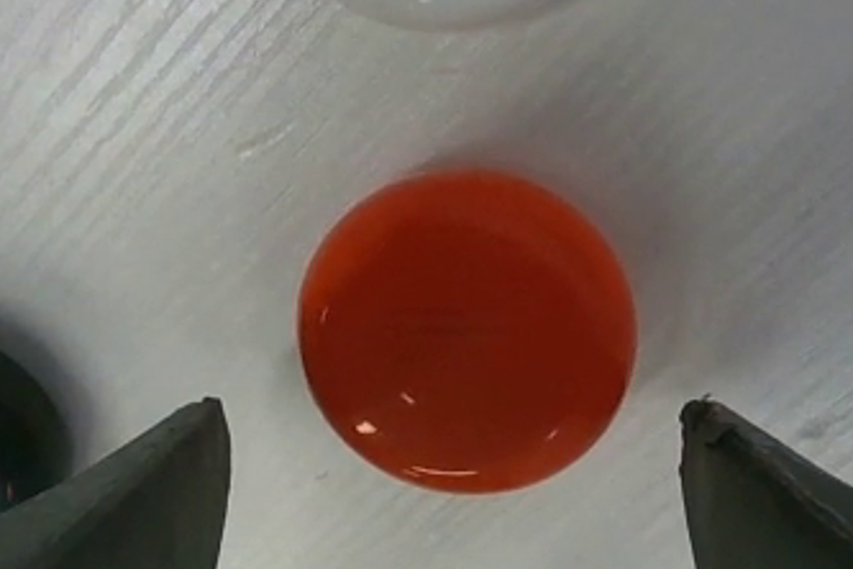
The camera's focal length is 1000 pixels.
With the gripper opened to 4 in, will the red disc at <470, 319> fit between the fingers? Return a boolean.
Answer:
true
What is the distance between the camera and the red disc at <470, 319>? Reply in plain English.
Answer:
The red disc at <470, 319> appears at a camera distance of 5.3 in.
